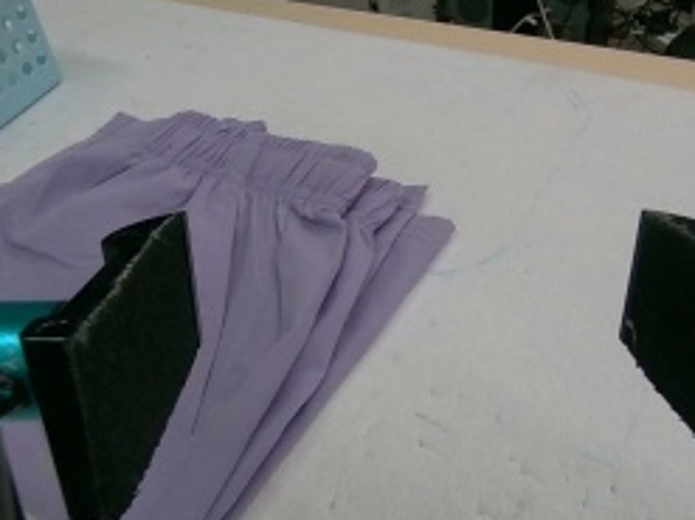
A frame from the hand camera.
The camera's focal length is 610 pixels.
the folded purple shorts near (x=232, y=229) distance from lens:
268 mm.
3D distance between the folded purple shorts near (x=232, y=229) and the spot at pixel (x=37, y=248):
87 mm.
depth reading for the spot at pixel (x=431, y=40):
461 mm.
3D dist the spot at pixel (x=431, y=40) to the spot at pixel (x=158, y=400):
419 mm.
